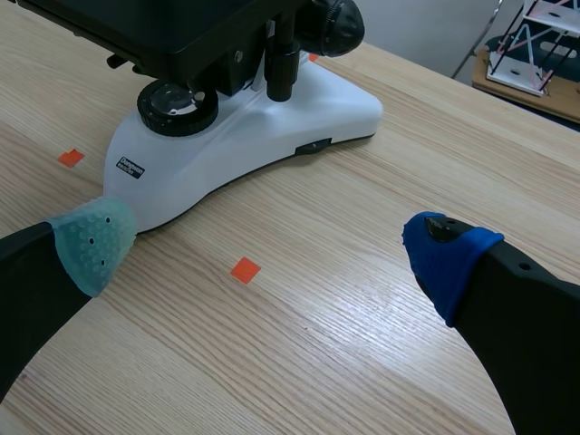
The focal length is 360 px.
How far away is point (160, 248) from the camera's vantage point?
1.023 ft

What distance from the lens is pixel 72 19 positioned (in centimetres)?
18.4

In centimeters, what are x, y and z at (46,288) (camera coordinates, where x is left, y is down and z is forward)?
(6.0, 1.8, 8.5)

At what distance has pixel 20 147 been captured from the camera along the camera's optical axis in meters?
0.355

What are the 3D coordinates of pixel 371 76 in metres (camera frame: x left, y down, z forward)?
(-0.103, -0.191, 0.484)

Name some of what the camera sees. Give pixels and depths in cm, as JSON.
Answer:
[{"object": "matching knob", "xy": [335, 27], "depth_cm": 29.2}]

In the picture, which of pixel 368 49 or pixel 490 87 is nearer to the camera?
pixel 368 49

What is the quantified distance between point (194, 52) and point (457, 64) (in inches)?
62.04

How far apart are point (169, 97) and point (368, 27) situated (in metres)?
1.174

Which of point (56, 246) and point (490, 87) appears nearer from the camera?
point (56, 246)

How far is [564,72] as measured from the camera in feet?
3.423

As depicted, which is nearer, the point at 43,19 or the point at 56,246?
the point at 56,246

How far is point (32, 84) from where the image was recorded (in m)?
0.404

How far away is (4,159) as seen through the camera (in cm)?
34.5

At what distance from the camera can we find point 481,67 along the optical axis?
3.405ft

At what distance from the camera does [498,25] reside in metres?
1.274

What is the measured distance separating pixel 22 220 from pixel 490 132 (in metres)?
0.519

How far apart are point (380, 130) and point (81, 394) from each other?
0.385 metres
